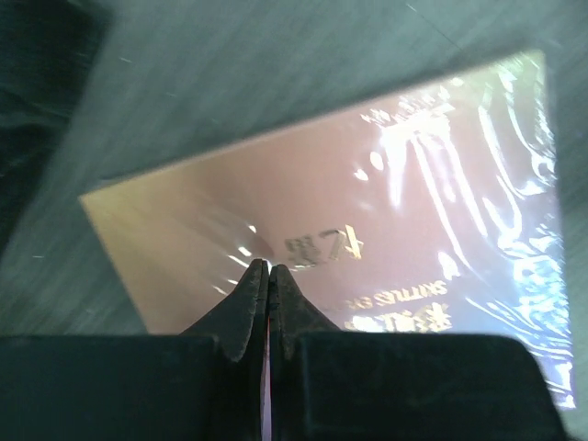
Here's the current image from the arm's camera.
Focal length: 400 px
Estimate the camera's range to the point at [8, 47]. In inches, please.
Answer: ~5 inches
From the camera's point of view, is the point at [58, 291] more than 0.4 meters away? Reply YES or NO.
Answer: NO
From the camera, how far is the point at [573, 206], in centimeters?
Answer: ~15 centimeters
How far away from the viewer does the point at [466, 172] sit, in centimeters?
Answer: ~15 centimeters
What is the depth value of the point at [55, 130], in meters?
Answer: ~0.15 meters
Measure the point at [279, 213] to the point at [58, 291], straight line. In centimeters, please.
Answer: ~12 centimeters
